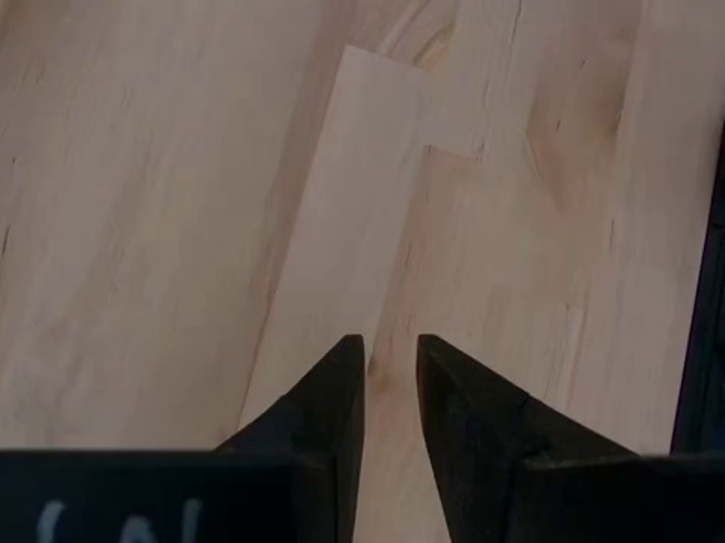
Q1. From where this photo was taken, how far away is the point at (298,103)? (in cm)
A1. That's 21.3 centimetres.

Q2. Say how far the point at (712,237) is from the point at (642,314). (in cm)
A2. Roughly 5.4 centimetres in a straight line.

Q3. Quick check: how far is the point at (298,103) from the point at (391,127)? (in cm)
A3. Just about 4.3 centimetres.

